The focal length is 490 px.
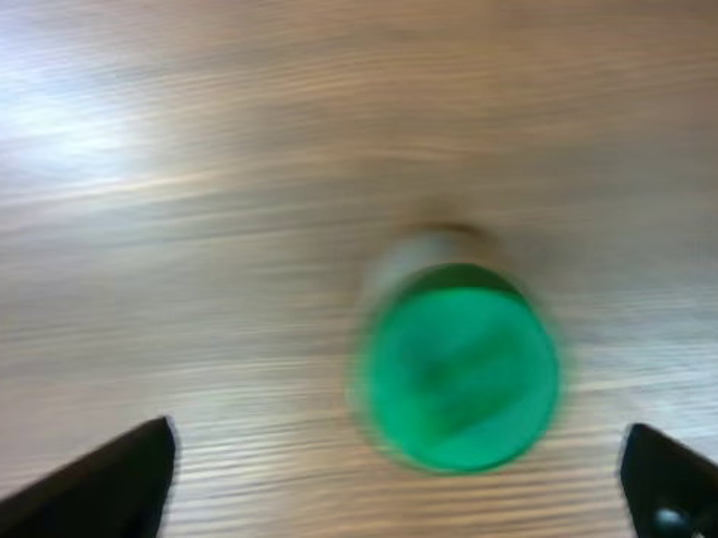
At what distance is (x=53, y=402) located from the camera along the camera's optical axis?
27.9 centimetres

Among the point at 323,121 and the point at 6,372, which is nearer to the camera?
the point at 323,121

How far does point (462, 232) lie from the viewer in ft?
0.732

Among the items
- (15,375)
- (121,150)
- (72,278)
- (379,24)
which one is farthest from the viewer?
(15,375)

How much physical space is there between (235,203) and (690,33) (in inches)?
8.30

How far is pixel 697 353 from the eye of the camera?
0.735 feet

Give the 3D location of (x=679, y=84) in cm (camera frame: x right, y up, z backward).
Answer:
(13.6, 7.9, -19.4)

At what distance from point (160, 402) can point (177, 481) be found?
51mm

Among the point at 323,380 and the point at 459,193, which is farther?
the point at 323,380

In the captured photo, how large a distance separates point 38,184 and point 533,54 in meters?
0.237

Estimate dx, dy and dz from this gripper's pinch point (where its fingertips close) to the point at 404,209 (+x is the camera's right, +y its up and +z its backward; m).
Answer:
(0.014, 0.062, -0.130)

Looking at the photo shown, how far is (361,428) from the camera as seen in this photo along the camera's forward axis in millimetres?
259

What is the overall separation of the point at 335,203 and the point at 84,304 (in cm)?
14.2

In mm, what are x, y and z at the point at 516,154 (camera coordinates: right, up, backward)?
(71, 51, -211)

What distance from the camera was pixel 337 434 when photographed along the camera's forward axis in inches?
10.31

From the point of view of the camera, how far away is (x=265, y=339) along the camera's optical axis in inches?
9.91

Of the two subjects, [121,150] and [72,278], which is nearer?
[121,150]

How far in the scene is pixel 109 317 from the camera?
26.0 cm

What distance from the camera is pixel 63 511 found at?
68 millimetres

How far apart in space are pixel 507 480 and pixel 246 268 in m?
0.179

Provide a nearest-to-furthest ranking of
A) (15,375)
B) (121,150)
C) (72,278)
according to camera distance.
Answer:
(121,150)
(72,278)
(15,375)

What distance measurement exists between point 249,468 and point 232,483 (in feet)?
0.049

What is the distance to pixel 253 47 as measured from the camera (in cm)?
21.3

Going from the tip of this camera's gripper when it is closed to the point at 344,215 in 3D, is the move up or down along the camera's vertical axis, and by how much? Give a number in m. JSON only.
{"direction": "up", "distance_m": 0.059}

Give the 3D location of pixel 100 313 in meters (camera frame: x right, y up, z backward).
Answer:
(-0.132, -0.023, -0.260)

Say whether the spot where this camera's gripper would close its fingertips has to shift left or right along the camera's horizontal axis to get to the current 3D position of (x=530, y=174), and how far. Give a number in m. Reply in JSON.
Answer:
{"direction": "right", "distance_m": 0.070}

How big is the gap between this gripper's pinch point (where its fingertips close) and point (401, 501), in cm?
20.0
